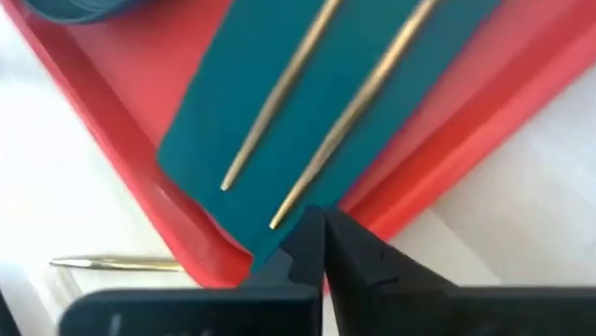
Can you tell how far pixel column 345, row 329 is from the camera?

About 7.9 cm.

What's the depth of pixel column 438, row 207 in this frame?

About 15.7 cm.

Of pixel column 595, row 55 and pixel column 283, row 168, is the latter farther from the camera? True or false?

True.

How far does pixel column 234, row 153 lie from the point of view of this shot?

About 19.5 cm.

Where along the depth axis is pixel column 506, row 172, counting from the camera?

About 14.7 cm.

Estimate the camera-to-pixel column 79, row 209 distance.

About 25.3 cm.

